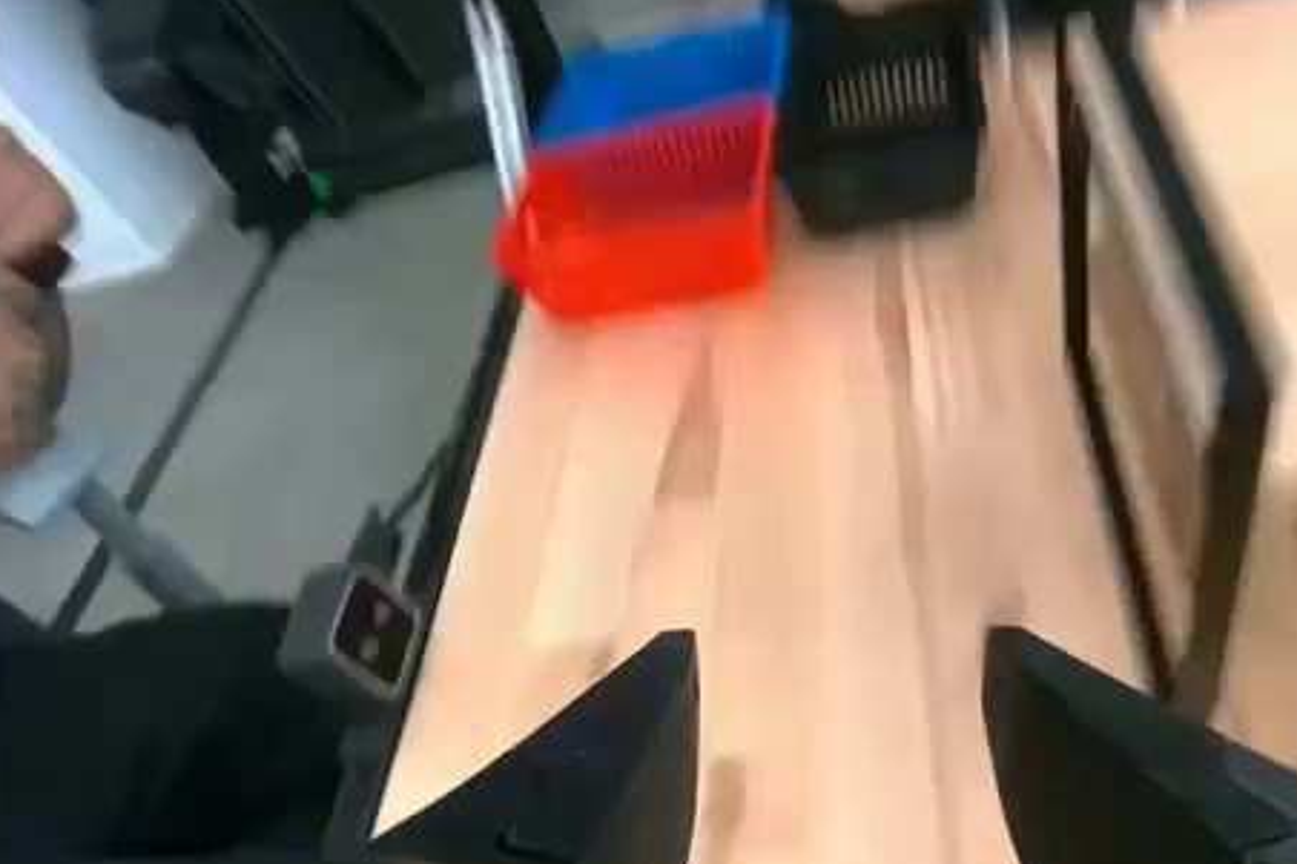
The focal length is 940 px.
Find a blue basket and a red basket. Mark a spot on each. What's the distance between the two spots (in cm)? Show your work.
Blue basket: pixel (635, 84), depth ≈ 63.9 cm
Red basket: pixel (635, 231), depth ≈ 50.3 cm
Offset in the image plane ≈ 14.2 cm
Depth offset = 63.9 - 50.3 = 13.6 cm
Distance = √(offset in the image plane² + depth offset²) = √(14.2² + 13.6²) = 19.7 cm
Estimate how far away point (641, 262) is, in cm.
51.7
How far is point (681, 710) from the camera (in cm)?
8.7
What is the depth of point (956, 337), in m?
0.456
